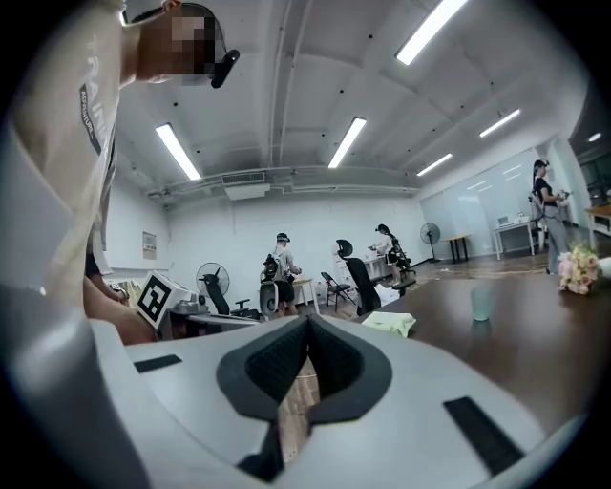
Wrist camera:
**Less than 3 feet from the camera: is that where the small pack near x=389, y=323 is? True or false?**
true

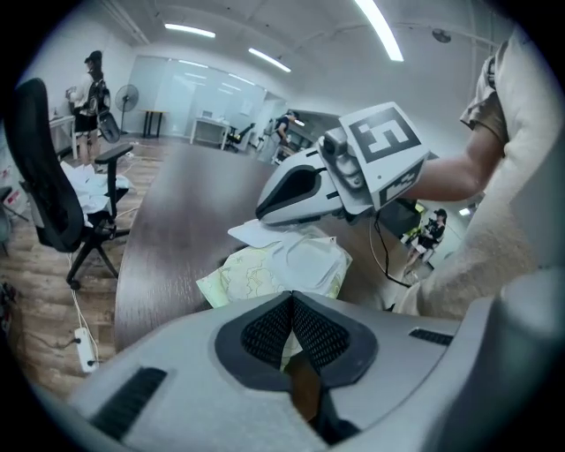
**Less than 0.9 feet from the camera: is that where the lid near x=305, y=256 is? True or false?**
true

